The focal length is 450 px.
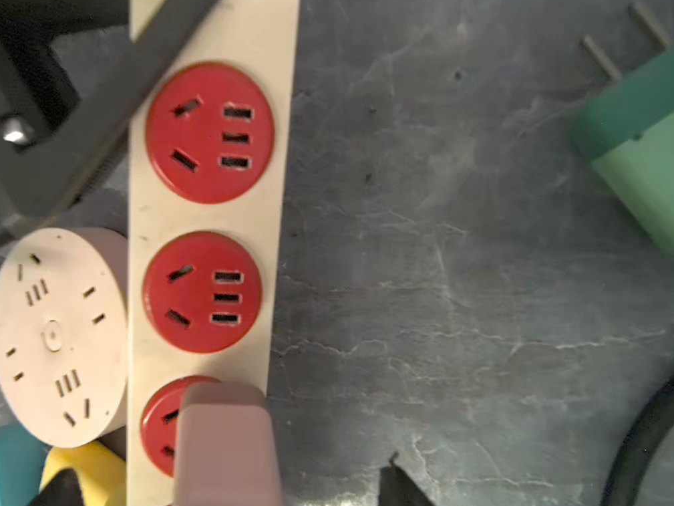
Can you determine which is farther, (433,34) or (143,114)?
(433,34)

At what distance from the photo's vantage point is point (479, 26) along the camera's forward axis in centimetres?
17.3

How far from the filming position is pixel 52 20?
104 millimetres

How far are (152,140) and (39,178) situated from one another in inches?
1.16

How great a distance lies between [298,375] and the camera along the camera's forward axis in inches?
7.62

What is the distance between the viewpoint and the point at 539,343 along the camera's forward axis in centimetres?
17.2

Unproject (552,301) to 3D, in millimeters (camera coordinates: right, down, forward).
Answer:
(67, 14, 170)

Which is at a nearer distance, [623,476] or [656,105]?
[656,105]

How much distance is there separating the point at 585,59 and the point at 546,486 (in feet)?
0.428

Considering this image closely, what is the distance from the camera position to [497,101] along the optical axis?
0.565 feet

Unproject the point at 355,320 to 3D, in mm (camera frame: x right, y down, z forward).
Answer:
(5, 25, 187)

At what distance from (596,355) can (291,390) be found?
106mm

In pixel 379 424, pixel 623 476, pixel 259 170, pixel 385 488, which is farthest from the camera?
pixel 379 424

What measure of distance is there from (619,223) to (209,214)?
0.127 m

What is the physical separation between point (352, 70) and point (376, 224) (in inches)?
2.28

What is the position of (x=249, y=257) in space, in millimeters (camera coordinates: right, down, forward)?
(-25, 1, 122)

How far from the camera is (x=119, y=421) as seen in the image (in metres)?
0.187

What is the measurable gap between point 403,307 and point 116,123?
122mm

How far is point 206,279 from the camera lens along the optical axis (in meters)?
0.119

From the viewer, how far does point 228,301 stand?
0.402 ft

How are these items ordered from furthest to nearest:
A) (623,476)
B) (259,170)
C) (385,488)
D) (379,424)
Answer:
(379,424) > (623,476) > (259,170) > (385,488)

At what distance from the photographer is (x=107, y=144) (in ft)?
0.335

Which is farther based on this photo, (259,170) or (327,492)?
(327,492)
